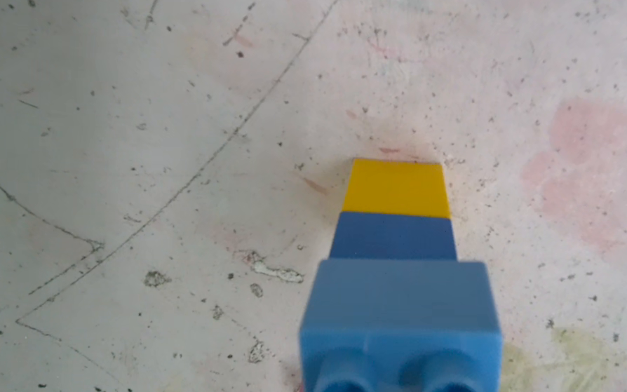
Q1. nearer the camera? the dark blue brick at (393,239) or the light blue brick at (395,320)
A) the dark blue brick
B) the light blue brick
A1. B) the light blue brick

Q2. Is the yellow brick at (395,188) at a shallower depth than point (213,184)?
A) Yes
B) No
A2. A) Yes

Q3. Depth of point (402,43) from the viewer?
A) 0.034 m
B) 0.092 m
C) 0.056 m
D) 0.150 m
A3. D) 0.150 m

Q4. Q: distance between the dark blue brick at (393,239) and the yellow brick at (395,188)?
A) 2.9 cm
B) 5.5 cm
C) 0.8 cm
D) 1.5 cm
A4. A) 2.9 cm

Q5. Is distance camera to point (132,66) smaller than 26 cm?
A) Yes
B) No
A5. A) Yes

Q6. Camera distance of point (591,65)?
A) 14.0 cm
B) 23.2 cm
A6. A) 14.0 cm

